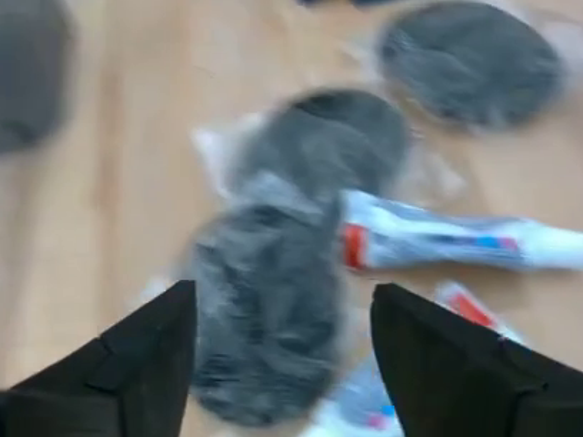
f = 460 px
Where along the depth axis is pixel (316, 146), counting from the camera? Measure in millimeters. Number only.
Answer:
235
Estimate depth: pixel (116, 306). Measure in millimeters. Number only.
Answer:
212
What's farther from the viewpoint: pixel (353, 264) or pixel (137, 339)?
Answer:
pixel (353, 264)
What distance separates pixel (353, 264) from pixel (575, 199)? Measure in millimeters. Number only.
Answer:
103
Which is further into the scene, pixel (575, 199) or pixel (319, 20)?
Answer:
pixel (319, 20)
